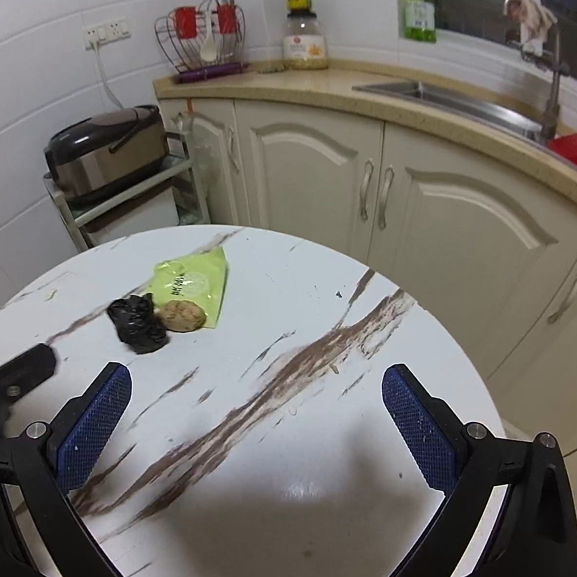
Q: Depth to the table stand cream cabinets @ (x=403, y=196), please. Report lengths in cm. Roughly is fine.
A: 51
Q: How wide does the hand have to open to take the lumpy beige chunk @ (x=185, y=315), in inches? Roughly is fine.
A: 1
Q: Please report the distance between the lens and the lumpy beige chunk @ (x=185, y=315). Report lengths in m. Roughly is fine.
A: 0.23
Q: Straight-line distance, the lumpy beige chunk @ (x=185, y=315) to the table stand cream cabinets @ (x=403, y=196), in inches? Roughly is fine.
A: 19
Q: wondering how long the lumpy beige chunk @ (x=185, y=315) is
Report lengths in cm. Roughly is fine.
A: 4
